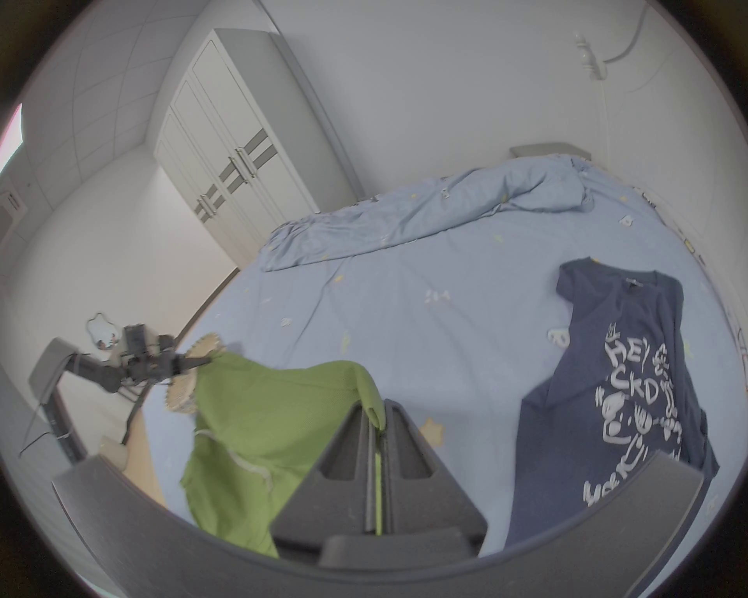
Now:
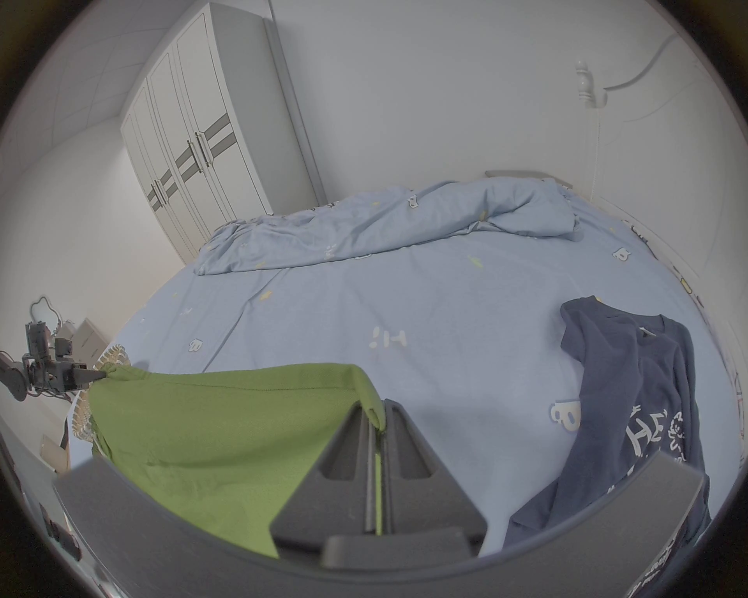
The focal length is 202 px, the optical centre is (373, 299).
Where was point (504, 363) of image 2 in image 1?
[515, 305]
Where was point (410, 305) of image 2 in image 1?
[451, 273]
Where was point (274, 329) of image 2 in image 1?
[353, 300]
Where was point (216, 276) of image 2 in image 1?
[284, 270]
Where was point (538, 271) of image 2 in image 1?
[548, 241]
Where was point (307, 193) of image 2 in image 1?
[345, 189]
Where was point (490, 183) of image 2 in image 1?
[509, 167]
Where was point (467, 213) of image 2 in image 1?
[491, 198]
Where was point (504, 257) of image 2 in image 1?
[521, 232]
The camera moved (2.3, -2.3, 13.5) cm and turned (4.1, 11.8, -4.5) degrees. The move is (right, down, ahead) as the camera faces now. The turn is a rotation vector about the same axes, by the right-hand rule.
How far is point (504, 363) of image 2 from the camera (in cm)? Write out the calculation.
Same point in image 1: (515, 305)
Lens distortion: too large to triangulate
Depth by eye ≈ 19.3 cm
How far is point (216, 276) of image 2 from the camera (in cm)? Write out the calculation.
Same point in image 1: (284, 270)
Lens distortion: too large to triangulate
Depth by eye ≈ 60.2 cm
